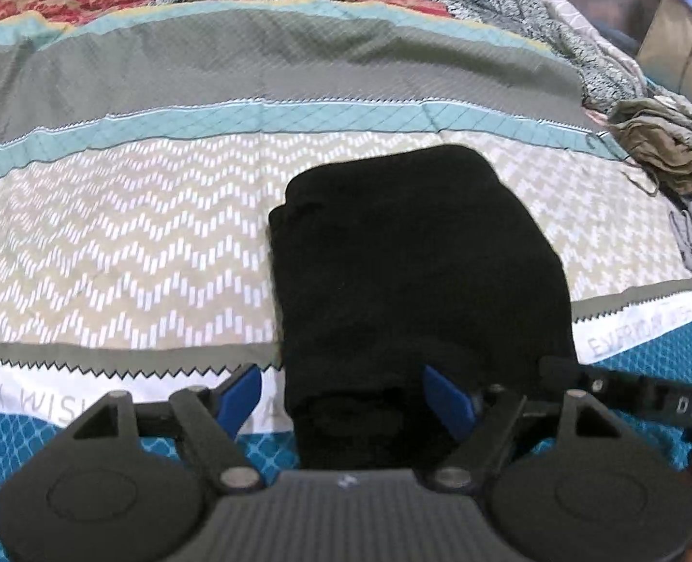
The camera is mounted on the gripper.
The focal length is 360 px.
> What distance separates the spot at pixel (x=280, y=344) from the camera?
About 23.4 cm
> Looking at this photo, what's the depth of the spot at pixel (x=641, y=145)?
About 46.7 cm
> I need to know which is nearer the camera, the spot at pixel (x=148, y=103) or the spot at pixel (x=637, y=314).
The spot at pixel (x=637, y=314)
> Please compute the straight-line distance between the spot at pixel (x=262, y=122) and the spot at pixel (x=637, y=314).
About 47.5 cm
> Camera distance of the spot at pixel (x=203, y=464)?
About 6.3 cm
> what depth is the spot at pixel (x=262, y=122) at
About 40.9 cm
> How far from the camera would you say the spot at pixel (x=75, y=127) is?
About 37.2 cm
